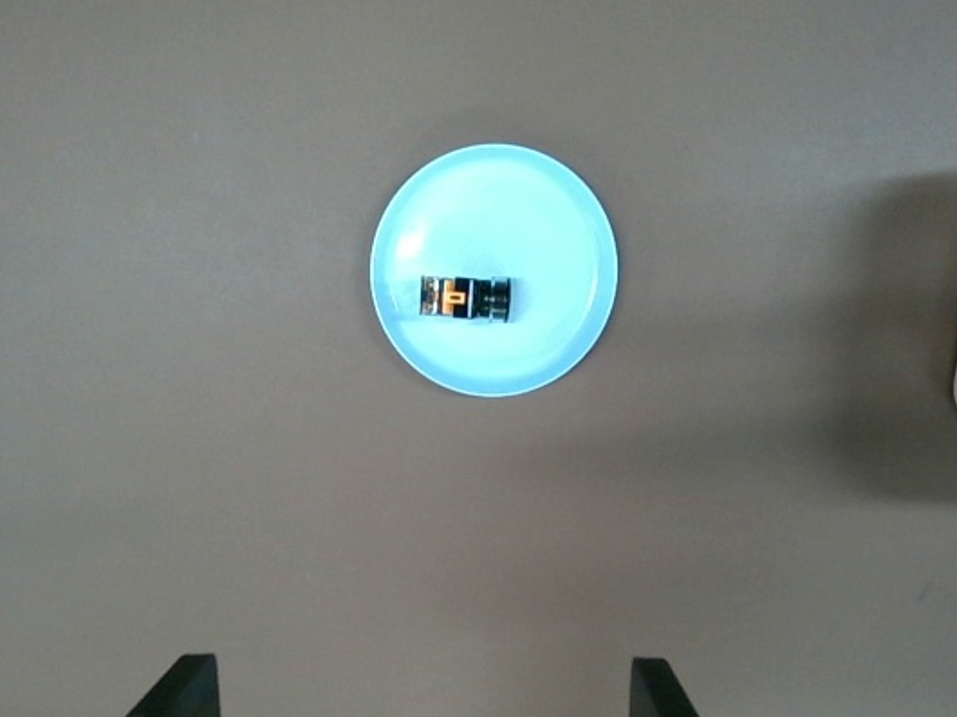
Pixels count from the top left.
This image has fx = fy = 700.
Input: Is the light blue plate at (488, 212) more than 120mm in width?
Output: yes
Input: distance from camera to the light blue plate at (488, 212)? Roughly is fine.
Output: It's roughly 528mm from the lens.
